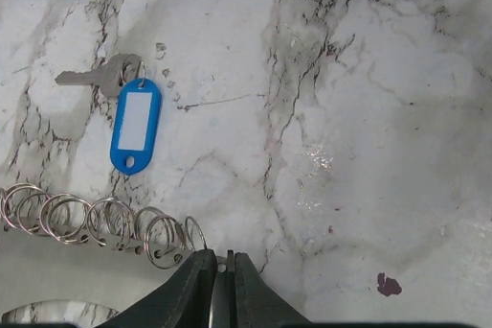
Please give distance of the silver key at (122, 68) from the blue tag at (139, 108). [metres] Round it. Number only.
0.03

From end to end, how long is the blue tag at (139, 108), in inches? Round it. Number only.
2

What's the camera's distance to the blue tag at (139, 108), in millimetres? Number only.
186

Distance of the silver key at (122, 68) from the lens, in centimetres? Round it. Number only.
20

